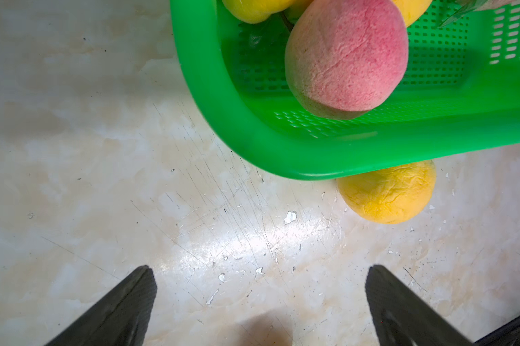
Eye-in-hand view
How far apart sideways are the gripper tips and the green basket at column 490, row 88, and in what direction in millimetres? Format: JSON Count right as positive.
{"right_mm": 265}
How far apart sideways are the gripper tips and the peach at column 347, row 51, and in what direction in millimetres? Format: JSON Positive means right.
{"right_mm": 46}
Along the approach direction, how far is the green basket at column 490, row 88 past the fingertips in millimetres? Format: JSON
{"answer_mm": 199}
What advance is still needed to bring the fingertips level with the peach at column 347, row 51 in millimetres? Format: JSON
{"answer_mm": 62}
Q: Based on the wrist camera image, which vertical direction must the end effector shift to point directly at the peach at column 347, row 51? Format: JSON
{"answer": "up"}
